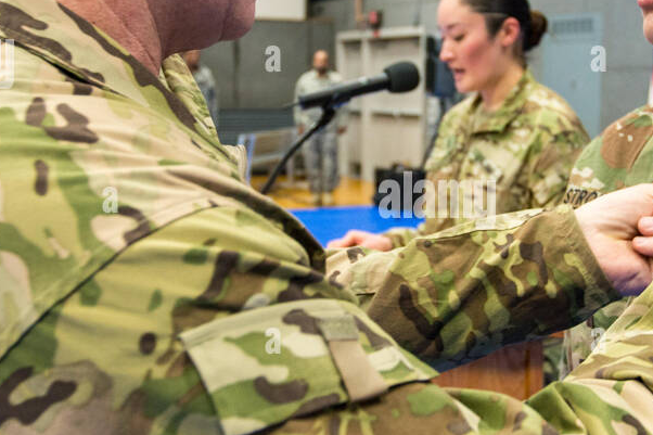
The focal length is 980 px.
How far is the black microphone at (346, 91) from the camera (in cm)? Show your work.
Edge pixels: (297, 103), (420, 72)
Physical size across the line of sight ≈ 31.6 cm
Apparent size = √((420 - 297)² + (103 - 72)²) = 127 px
Distance from the camera = focal length · physical size / apparent size = 980 · 31.6 / 127 = 243.8 cm
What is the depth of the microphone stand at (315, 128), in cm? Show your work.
Edge pixels: (333, 104), (262, 194)
Physical size across the line of sight ≈ 27.4 cm
Apparent size = √((333 - 262)² + (194 - 104)²) = 115 px
Distance from the camera = focal length · physical size / apparent size = 980 · 27.4 / 115 = 233.5 cm
